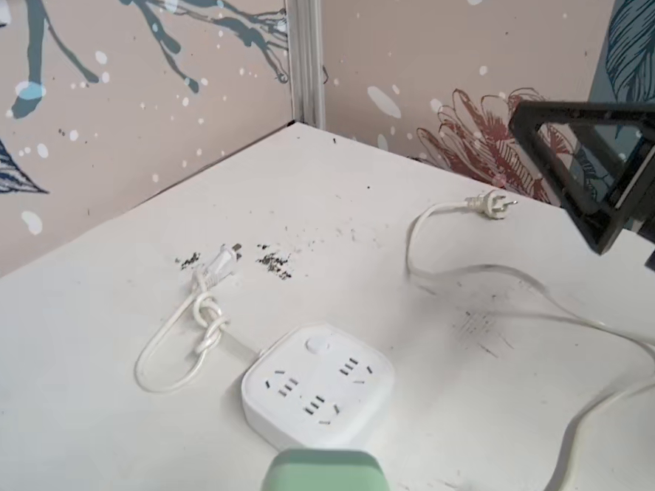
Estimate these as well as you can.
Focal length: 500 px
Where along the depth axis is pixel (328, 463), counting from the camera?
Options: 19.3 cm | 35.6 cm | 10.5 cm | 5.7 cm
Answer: 10.5 cm
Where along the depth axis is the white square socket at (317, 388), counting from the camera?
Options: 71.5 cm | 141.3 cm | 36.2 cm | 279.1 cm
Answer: 36.2 cm
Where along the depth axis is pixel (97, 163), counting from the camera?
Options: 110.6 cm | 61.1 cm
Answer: 61.1 cm
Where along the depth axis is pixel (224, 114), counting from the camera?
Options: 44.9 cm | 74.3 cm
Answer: 74.3 cm
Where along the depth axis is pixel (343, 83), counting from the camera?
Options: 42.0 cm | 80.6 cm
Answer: 80.6 cm
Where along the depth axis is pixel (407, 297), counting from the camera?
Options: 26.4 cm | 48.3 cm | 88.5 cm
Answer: 48.3 cm
